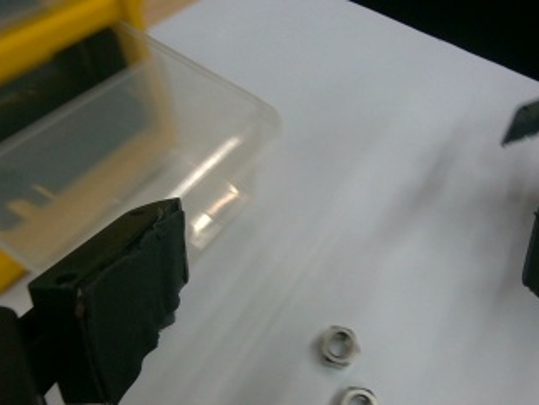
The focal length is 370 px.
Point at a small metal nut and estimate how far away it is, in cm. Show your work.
Location: (341, 345)
Edges: (321, 338), (356, 355)
Size in the image = sqrt((356 - 321)^2 + (355 - 338)^2) = 39 px
Physical size ≈ 2.2 cm
Depth = focal length * physical size / size in the image = 370 * 2.2 / 39 = 20.9 cm
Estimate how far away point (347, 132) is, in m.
0.321
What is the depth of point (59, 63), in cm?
21.7
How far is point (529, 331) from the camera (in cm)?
24.3
